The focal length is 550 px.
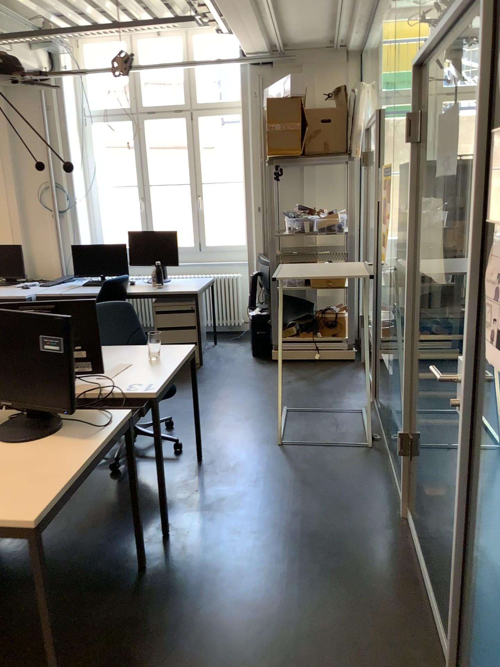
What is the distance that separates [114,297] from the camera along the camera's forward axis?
114 inches

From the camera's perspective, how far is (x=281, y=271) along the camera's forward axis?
3.28 metres

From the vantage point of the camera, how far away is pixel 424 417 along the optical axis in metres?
2.57

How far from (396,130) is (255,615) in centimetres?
317

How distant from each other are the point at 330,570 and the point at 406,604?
34cm

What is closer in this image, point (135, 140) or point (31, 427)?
point (31, 427)

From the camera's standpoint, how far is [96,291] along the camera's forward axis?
2.64 meters

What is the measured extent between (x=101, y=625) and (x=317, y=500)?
1.25 meters

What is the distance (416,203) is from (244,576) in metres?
1.76

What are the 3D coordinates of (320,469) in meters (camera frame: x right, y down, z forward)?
(0.42, 0.84, 3.25)

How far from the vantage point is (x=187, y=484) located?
312cm

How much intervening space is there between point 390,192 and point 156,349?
1927mm

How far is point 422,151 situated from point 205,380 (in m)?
3.05

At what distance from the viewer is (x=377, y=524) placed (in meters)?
2.68

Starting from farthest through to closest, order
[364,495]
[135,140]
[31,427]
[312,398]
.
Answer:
[312,398]
[364,495]
[135,140]
[31,427]

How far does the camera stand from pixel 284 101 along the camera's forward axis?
4578 millimetres

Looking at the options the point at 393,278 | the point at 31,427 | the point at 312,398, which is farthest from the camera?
the point at 312,398

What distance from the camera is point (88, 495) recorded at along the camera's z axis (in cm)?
304

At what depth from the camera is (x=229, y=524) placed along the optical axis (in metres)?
2.73

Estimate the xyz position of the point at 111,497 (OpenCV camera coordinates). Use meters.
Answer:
(-0.74, 0.93, 3.00)

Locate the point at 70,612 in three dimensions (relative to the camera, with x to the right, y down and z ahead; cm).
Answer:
(-70, 112, 217)

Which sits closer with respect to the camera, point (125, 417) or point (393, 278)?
point (125, 417)

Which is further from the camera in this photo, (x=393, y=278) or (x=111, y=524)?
(x=393, y=278)
